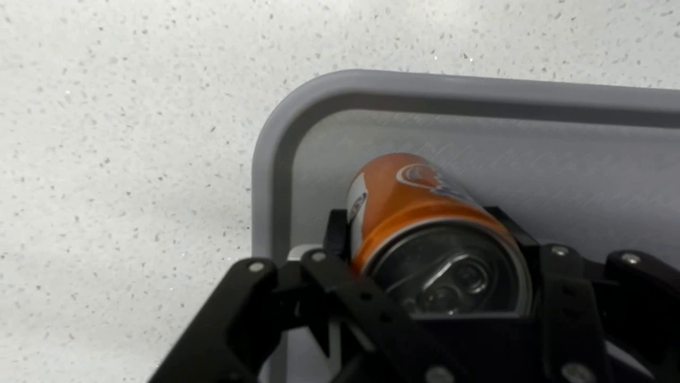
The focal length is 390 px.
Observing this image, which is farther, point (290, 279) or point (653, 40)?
point (653, 40)

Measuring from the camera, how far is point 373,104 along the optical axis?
212mm

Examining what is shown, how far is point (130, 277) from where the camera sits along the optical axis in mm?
241

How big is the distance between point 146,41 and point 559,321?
22.5cm

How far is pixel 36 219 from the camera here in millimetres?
232

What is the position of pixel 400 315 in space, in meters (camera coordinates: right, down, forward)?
(0.013, 0.028, 0.086)

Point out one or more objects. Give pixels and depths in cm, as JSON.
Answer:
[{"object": "grey tray", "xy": [477, 88], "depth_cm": 19.9}]

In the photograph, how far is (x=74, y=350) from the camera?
252mm

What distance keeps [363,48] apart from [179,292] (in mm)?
185

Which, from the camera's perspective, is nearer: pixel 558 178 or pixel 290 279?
pixel 290 279

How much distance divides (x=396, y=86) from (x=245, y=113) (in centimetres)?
8.5

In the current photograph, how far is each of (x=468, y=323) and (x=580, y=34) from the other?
0.193 meters

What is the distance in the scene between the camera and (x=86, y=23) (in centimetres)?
20.7

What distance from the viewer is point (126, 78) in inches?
8.40

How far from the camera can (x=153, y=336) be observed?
9.87 inches

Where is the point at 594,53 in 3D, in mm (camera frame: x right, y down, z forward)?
(138, -73, 213)

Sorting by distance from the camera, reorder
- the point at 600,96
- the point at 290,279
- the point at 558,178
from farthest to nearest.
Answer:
the point at 558,178
the point at 600,96
the point at 290,279

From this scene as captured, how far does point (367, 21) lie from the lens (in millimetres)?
208
